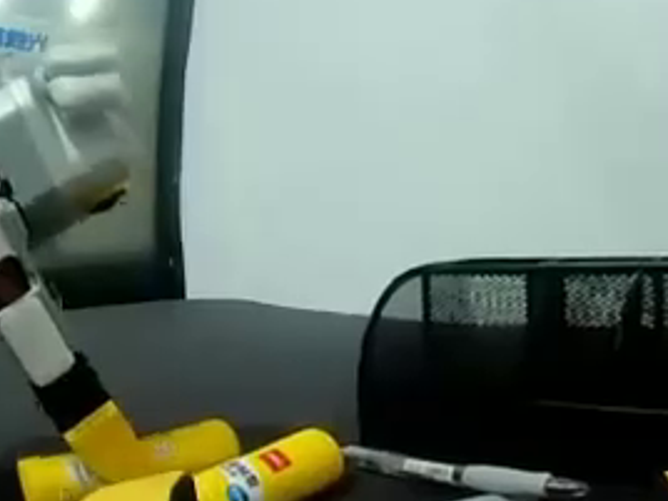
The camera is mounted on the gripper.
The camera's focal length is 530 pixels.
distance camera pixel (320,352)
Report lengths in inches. 21.6 inches
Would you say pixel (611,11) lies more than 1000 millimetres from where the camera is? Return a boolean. false
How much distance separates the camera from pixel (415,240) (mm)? 731 millimetres
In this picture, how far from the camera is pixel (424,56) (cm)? 70.5 centimetres
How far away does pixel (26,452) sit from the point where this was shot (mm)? 261 millimetres
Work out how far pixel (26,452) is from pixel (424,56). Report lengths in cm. 67.1 centimetres
